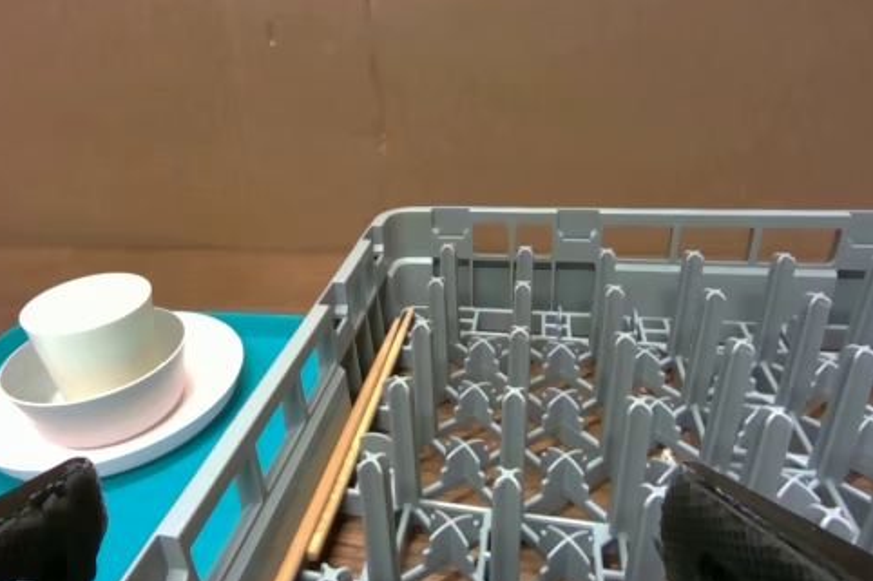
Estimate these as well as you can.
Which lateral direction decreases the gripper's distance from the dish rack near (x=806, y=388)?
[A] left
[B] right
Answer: [B] right
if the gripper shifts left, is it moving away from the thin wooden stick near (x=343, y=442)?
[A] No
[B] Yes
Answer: [A] No
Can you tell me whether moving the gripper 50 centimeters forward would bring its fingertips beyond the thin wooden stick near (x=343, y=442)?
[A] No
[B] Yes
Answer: [B] Yes
